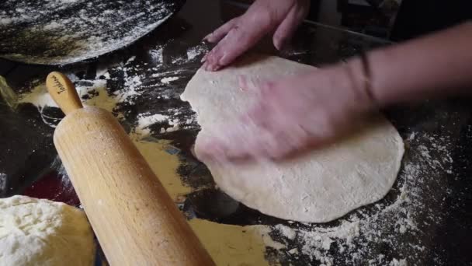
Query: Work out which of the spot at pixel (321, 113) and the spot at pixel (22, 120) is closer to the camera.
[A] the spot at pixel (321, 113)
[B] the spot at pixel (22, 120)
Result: A
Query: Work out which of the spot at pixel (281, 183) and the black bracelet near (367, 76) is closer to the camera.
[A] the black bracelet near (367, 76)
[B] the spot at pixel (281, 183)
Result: A
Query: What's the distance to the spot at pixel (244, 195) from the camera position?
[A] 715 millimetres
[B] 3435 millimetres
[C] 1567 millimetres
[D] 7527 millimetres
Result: A
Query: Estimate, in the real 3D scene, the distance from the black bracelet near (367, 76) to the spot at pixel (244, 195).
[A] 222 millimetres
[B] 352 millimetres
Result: A
